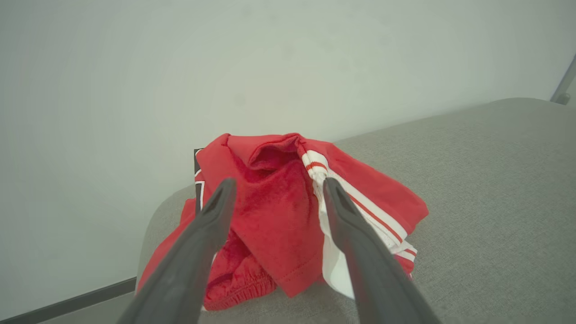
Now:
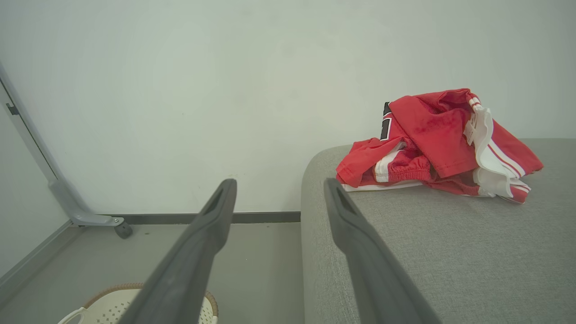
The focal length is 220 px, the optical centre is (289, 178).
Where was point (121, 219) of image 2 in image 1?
out of view
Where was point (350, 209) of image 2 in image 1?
on the gripper
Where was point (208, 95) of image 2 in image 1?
out of view
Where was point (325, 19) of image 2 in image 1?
out of view
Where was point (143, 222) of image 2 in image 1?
out of view
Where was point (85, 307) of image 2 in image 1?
out of view
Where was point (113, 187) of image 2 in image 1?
out of view
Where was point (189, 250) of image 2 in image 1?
on the gripper
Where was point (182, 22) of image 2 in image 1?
out of view
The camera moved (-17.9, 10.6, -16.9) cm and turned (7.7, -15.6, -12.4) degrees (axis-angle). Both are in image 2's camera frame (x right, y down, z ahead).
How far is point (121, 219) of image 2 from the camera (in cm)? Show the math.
Match in image 1: out of view, so can't triangulate
Depth by eye ≈ 79.9 cm
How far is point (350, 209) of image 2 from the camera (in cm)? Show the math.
Match in image 1: it moves with the camera, so can't triangulate
Depth by eye ≈ 9.4 cm
